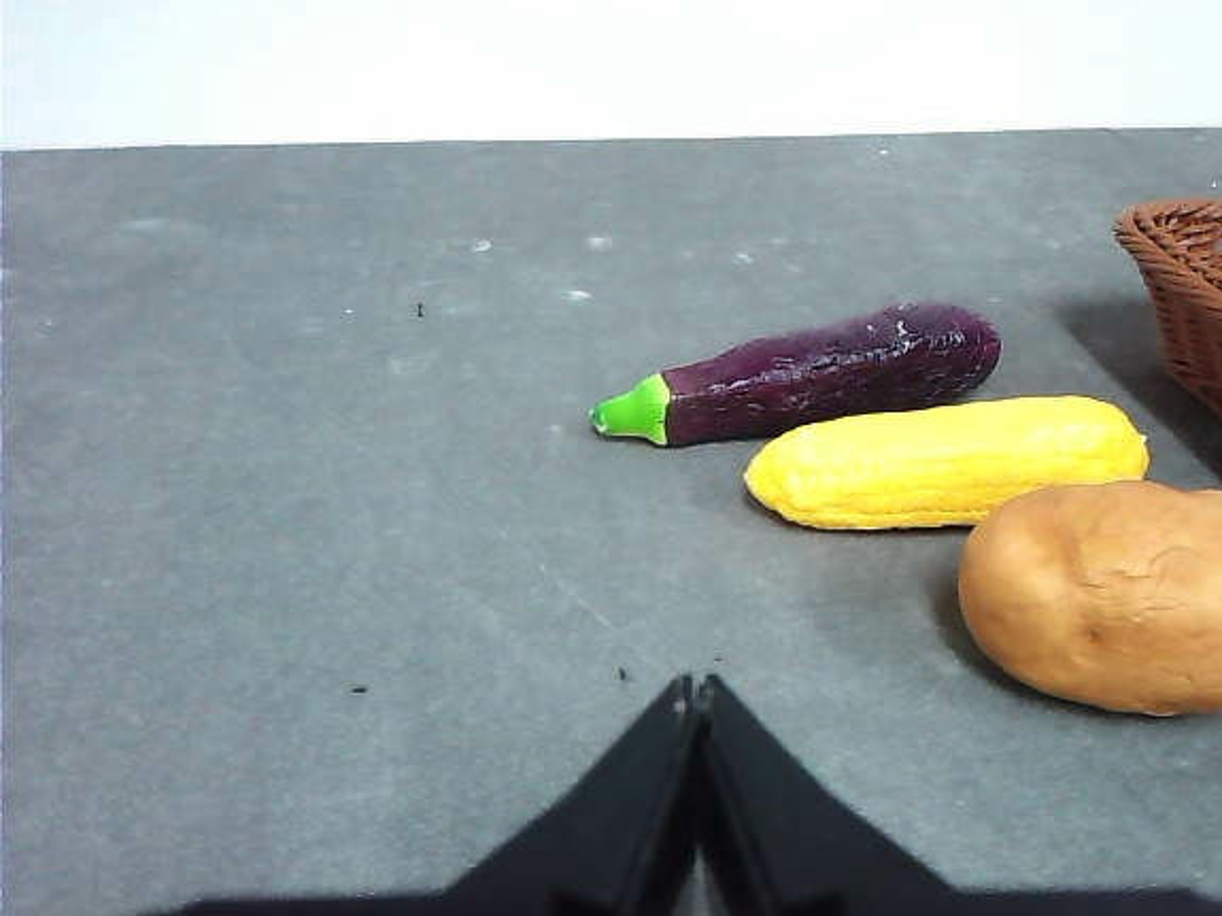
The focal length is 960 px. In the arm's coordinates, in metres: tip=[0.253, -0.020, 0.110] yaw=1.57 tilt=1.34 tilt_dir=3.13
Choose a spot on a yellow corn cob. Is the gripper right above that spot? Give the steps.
Yellow corn cob: at (946, 462)
Spot straight below the gripper: below the picture
Offset right in the picture: about 0.085 m
Offset up in the picture: about 0.178 m
Picture right, in the arm's axes = (cos(yaw), sin(yaw)) = (cos(1.57), sin(1.57)) = (0.001, 1.000)
Picture up, in the arm's axes = (-sin(yaw), cos(yaw)) = (-1.000, 0.001)
Move = offset right * picture right + offset up * picture up = 0.085 * (0.001, 1.000) + 0.178 * (-1.000, 0.001) = (-0.178, 0.085) m
Target = tip + move = (0.253, -0.020) + (-0.178, 0.085) = (0.075, 0.065) m
Distance to move = sqrt((-0.178)^2 + 0.085^2) = 0.197 m
Lined up (within 0.02 m)? 0.197 >= 0.02, so no
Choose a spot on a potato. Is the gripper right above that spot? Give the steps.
Potato: at (1148, 594)
Spot straight below the gripper: below the picture
Offset right in the picture: about 0.113 m
Offset up in the picture: about 0.091 m
Picture right, in the arm's axes = (cos(yaw), sin(yaw)) = (cos(1.57), sin(1.57)) = (0.001, 1.000)
Picture up, in the arm's axes = (-sin(yaw), cos(yaw)) = (-1.000, 0.001)
Move = offset right * picture right + offset up * picture up = 0.113 * (0.001, 1.000) + 0.091 * (-1.000, 0.001) = (-0.091, 0.113) m
Target = tip + move = (0.253, -0.020) + (-0.091, 0.113) = (0.162, 0.093) m
Distance to move = sqrt((-0.091)^2 + 0.113^2) = 0.145 m
Lined up (within 0.02 m)? 0.145 >= 0.02, so no
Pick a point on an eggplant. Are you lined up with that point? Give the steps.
Eggplant: at (819, 368)
Spot straight below the gripper: below the picture
Offset right in the picture: about 0.050 m
Offset up in the picture: about 0.246 m
Picture right, in the arm's axes = (cos(yaw), sin(yaw)) = (cos(1.57), sin(1.57)) = (0.001, 1.000)
Picture up, in the arm's axes = (-sin(yaw), cos(yaw)) = (-1.000, 0.001)
Move = offset right * picture right + offset up * picture up = 0.050 * (0.001, 1.000) + 0.246 * (-1.000, 0.001) = (-0.246, 0.050) m
Target = tip + move = (0.253, -0.020) + (-0.246, 0.050) = (0.007, 0.030) m
Distance to move = sqrt((-0.246)^2 + 0.050^2) = 0.251 m
Lined up (within 0.02 m)? 0.251 >= 0.02, so no
